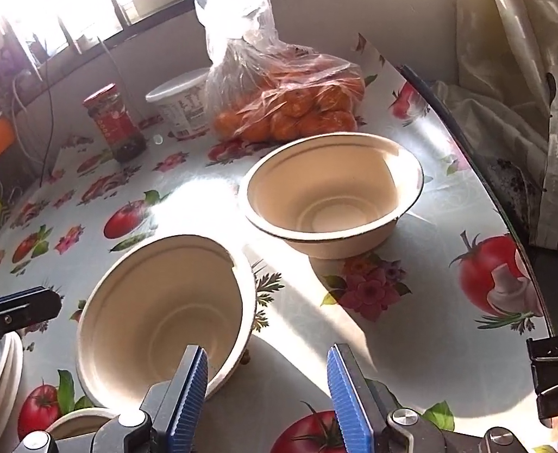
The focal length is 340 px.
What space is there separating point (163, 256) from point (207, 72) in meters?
0.366

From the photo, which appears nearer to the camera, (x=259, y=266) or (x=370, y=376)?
(x=370, y=376)

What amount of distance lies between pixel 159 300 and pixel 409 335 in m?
0.176

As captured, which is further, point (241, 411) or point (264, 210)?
point (264, 210)

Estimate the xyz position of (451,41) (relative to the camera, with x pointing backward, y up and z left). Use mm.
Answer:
(-501, 358, -323)

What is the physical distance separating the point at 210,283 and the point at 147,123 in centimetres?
56.9

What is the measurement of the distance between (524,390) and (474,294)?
0.072 metres

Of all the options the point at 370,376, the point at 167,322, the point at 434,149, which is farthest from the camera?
the point at 434,149

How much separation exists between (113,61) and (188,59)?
16.9 centimetres

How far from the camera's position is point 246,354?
0.671 ft

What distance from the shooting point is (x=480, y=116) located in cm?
46.5

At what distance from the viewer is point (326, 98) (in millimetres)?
354

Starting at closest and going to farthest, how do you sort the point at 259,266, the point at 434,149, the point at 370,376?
the point at 370,376 → the point at 259,266 → the point at 434,149

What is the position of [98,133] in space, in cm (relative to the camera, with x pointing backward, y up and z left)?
(-69.5, 23.5, 42.5)

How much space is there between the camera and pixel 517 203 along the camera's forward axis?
0.412 meters

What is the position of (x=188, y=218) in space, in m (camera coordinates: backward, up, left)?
(-0.339, 0.009, 0.094)

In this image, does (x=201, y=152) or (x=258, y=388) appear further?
(x=201, y=152)

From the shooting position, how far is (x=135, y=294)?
225 millimetres

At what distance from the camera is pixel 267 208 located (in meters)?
0.253

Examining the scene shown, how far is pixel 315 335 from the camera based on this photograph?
7.92 inches

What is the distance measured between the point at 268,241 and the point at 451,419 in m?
0.194

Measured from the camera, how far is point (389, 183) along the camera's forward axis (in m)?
0.254

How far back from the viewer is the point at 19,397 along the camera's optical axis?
21.7 cm
